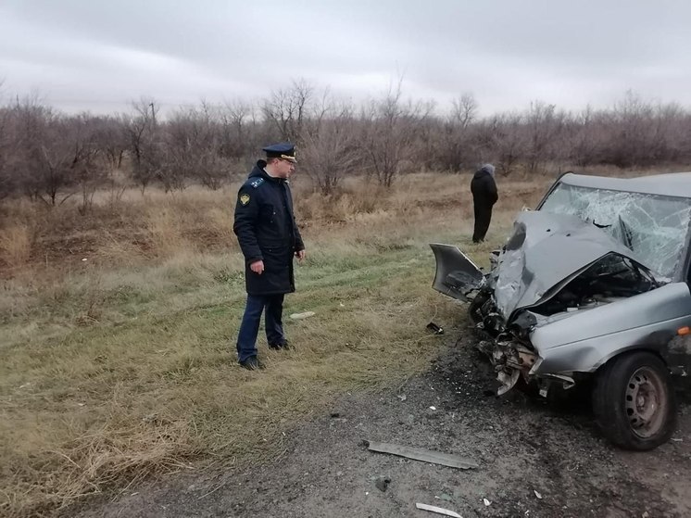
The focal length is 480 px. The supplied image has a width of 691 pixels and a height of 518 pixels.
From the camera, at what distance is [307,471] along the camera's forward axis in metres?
3.01

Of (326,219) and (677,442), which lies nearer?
(677,442)

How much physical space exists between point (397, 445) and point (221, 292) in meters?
4.84

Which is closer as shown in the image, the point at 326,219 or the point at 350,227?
the point at 350,227

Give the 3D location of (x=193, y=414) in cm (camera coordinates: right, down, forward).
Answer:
(-115, 117, 360)

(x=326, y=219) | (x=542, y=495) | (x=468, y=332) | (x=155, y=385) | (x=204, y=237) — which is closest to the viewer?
(x=542, y=495)

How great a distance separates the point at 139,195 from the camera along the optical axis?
2052cm

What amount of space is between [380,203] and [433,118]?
103 feet

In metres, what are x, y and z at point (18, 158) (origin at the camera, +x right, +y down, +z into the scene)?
(-11.29, -3.45, 16.53)

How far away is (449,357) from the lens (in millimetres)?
4574

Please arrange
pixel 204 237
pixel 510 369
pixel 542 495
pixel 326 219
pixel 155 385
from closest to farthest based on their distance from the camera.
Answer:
pixel 542 495 < pixel 510 369 < pixel 155 385 < pixel 204 237 < pixel 326 219

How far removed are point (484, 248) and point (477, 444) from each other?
6.89 m

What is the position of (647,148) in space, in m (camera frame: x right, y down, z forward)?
(24.57, -8.98, 39.06)

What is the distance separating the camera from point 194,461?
312 centimetres

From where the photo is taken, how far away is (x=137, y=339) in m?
5.30

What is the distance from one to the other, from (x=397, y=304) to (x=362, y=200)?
11.6 metres

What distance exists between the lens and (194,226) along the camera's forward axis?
14.2 meters

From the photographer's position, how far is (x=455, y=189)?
2550 cm

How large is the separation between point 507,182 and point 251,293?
30588 mm

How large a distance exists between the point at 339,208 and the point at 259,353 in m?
11.9

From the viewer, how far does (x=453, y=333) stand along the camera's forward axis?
510cm

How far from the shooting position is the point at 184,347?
16.2 feet

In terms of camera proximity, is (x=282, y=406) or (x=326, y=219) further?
(x=326, y=219)
